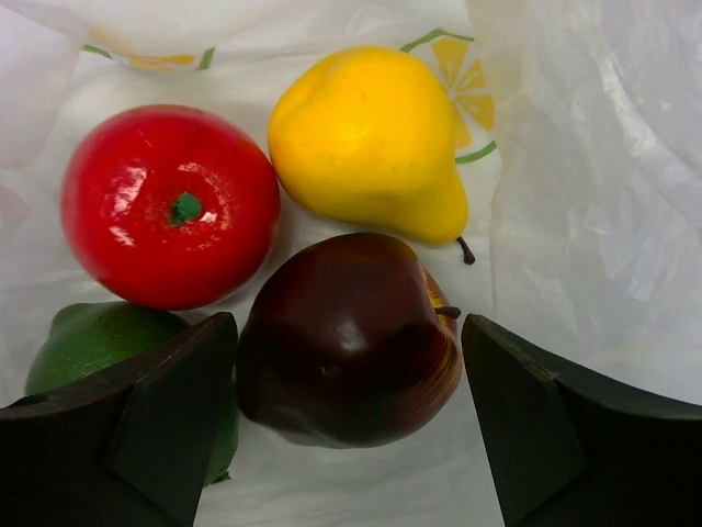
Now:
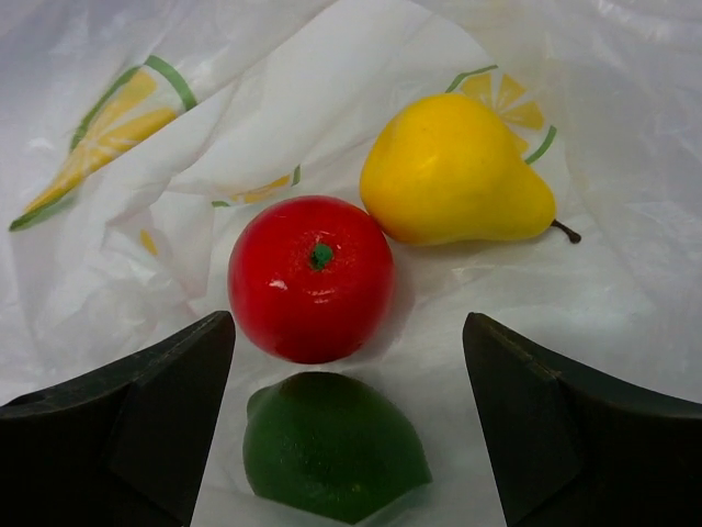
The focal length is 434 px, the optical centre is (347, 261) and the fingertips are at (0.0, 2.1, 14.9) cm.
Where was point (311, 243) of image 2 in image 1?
[177, 189]
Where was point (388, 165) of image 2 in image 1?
[306, 118]
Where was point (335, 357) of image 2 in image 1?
[174, 308]
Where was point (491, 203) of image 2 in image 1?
[402, 208]
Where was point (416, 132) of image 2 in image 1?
[352, 94]
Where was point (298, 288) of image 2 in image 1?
[145, 240]
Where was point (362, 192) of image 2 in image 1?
[270, 128]
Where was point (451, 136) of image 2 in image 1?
[390, 119]
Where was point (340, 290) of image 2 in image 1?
[199, 255]
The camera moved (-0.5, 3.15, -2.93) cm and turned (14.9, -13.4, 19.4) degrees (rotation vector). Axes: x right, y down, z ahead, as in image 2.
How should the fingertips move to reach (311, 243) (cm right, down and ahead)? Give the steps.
Same point in image 1: (177, 189)
Lens distortion: small
Corrected for the turn = (177, 189) rotated by (-14.9, 13.4, -19.4) degrees = (290, 343)
Disparity in y = 343 - 243 = 100 px
Pixels from centre = 343 - 261 = 82 px
Depth = (focal length · move down - pixels from centre · move ahead) / disparity = (434 · 3.15 - 82 · (-2.93)) / 100 = (1367.1 - (-240.26)) / 100 = 1607.36 / 100 = 16.1 cm
Right of the camera = (x - centre x) · depth / focal length = (311 - 347) · 16.1 / 434 = -1.3 cm
Down from the camera = (y - centre y) · depth / focal length = (243 - 261) · 16.1 / 434 = -0.7 cm
Offset = (right, down, depth) - fingertips = (-1.3, -0.7, 16.1) - (0.0, 2.1, 14.9) = (-1.3, -2.8, 1.2) cm
Between the fingers? no
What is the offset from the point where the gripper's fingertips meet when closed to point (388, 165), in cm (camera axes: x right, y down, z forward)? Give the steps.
Same point in image 1: (306, 118)
Lens distortion: small
Corrected for the turn = (306, 118) rotated by (-14.9, 13.4, -19.4) degrees = (382, 238)
Disparity in y = 238 - 165 = 73 px
Pixels from centre = 238 - 261 = -23 px
Depth = (focal length · move down - pixels from centre · move ahead) / disparity = (434 · 3.15 - (-23) · (-2.93)) / 73 = (1367.1 - 67.39) / 73 = 1299.71 / 73 = 17.8 cm
Right of the camera = (x - centre x) · depth / focal length = (388 - 347) · 17.8 / 434 = 1.7 cm
Down from the camera = (y - centre y) · depth / focal length = (165 - 261) · 17.8 / 434 = -3.9 cm
Offset = (right, down, depth) - fingertips = (1.7, -3.9, 17.8) - (0.0, 2.1, 14.9) = (1.7, -6.0, 2.9) cm
Between the fingers? no
